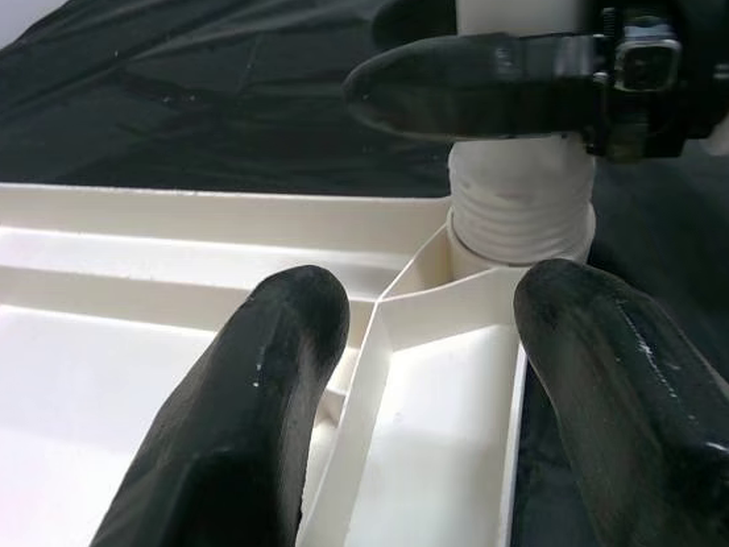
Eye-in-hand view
[request] ok so point (230, 15) and point (44, 432), which one is further away from the camera in this shot
[reply] Point (230, 15).
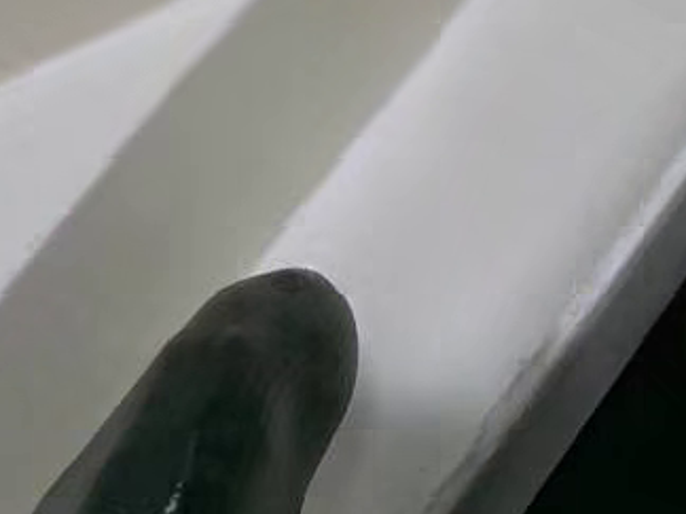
[request] ok so point (668, 1) and point (172, 364), which one is further away from the camera in this shot
[reply] Point (668, 1).
